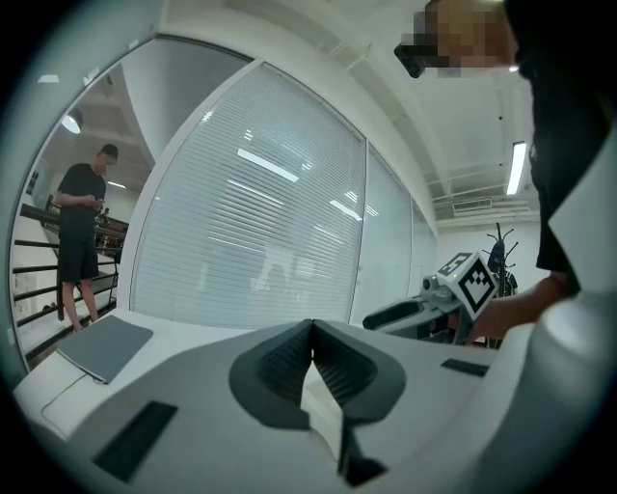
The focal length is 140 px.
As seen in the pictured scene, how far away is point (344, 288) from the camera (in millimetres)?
845

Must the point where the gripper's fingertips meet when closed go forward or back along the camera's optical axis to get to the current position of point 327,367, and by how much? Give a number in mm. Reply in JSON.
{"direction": "back", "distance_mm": 35}

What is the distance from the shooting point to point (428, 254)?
2.15 meters

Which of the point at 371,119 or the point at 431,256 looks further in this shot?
the point at 431,256

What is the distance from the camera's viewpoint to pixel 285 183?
0.66 meters

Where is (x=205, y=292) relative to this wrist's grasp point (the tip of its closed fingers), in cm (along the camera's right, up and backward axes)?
(-38.0, -11.4, -33.7)

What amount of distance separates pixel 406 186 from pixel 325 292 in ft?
5.76

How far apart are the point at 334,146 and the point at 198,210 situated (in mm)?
906

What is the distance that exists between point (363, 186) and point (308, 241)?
671 mm

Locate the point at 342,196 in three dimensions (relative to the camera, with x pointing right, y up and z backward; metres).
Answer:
(0.211, 0.317, -0.875)

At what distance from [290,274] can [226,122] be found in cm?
76.9

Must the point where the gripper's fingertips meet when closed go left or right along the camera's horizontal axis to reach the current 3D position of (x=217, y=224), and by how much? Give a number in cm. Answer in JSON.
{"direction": "left", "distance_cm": 34.7}

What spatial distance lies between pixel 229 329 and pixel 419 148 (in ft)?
11.01

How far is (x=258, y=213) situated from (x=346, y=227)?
0.53m

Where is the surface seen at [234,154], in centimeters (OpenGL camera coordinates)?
(-31.5, 38.9, -51.6)

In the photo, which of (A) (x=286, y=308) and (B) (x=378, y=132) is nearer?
(A) (x=286, y=308)

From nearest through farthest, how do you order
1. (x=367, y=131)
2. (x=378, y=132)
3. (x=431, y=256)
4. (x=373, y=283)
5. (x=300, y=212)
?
(x=300, y=212), (x=373, y=283), (x=367, y=131), (x=378, y=132), (x=431, y=256)

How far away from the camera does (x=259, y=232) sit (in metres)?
0.58

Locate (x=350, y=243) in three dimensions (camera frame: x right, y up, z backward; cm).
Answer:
(25.8, 1.9, -89.0)

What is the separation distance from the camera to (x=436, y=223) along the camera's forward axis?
2664 millimetres

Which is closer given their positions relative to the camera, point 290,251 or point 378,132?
point 290,251

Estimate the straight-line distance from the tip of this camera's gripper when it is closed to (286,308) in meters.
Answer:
0.58

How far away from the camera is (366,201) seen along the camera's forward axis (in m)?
1.02

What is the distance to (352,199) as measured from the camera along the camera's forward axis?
0.93 metres

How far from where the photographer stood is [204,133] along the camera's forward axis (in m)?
0.43

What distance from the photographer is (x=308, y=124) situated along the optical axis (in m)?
0.76

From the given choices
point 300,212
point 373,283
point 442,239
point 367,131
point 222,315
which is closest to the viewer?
point 222,315
